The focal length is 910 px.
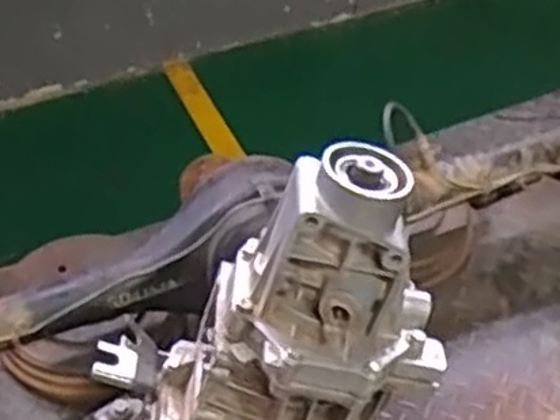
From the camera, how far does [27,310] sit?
3.510 feet

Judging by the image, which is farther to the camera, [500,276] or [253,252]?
[500,276]

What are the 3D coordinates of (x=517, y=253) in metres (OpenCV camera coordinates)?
(0.354, 0.068, 1.417)

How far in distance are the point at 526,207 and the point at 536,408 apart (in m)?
0.432

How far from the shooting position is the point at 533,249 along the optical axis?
1.422m

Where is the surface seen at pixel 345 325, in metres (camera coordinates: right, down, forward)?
(0.052, 0.092, 0.725)

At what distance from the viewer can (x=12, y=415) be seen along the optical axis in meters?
1.158

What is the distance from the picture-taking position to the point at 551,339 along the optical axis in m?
1.310

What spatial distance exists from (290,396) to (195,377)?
0.495 feet

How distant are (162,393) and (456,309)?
1.844 feet

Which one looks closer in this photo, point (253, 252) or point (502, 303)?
point (253, 252)

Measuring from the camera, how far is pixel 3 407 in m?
1.157

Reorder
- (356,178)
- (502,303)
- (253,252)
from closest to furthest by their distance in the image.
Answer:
(356,178) → (253,252) → (502,303)

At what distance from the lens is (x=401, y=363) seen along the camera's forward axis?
784mm

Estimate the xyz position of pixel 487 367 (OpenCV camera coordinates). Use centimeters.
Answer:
(28.1, 21.8, 127.0)

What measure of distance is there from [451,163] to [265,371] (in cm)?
64.0

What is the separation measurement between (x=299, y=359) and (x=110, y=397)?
46.6 centimetres

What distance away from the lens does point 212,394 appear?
0.811 meters

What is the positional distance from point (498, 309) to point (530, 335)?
59mm

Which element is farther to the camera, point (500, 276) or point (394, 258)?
point (500, 276)

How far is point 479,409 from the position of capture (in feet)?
3.984

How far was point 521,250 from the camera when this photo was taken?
1421 millimetres

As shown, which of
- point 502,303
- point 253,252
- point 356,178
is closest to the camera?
point 356,178
